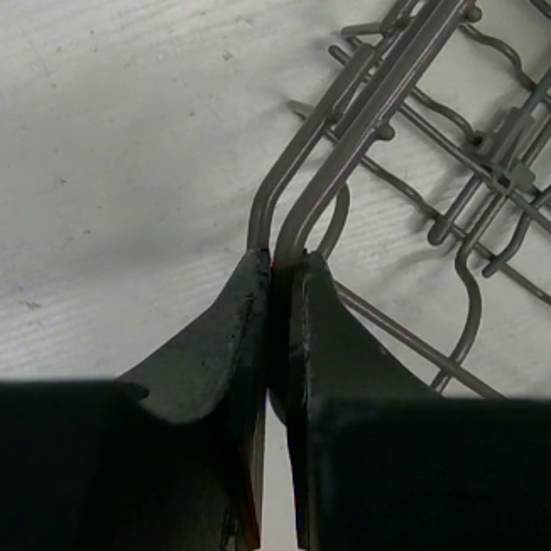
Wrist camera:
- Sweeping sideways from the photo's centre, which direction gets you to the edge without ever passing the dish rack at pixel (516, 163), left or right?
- left
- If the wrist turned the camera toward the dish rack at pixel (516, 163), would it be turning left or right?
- right
